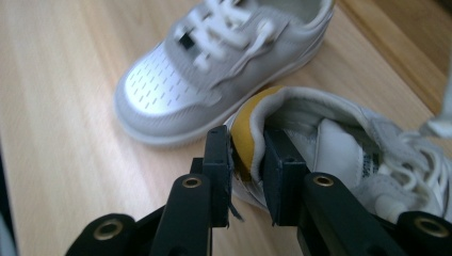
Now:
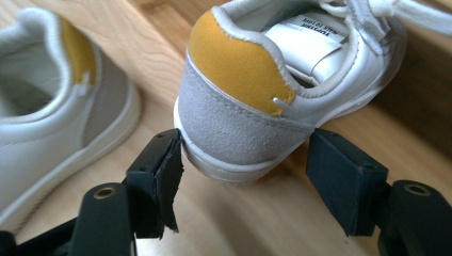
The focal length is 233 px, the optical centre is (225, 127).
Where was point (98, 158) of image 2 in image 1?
[287, 76]
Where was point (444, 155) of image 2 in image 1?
out of view
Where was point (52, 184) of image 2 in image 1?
[264, 85]
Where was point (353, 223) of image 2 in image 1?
on the gripper
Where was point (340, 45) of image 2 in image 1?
out of view
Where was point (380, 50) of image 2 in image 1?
out of view
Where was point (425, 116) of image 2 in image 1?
out of view
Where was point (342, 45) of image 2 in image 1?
out of view
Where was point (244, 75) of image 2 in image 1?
out of view
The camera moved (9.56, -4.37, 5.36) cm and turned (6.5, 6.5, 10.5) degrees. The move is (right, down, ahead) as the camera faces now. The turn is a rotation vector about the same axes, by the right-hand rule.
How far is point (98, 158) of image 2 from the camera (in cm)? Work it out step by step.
Same point in image 1: (287, 76)
Lens distortion: small
Without the rotation = (287, 76) rotated by (-6.5, -6.5, -10.5) degrees = (251, 96)
Shift in x = 251 − 98 = 153 px
Pixels from centre = 251 − 225 = 26 px
Depth = (focal length × move right − pixels from centre × move ahead) ÷ shift = (233 × 9.56 − 26 × 5.36) ÷ 153 = (2227.48 − 139.36) ÷ 153 = 2088.12 ÷ 153 = 13.6 cm
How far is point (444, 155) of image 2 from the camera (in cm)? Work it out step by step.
Same point in image 1: out of view, so can't triangulate
Depth ≈ 14.4 cm
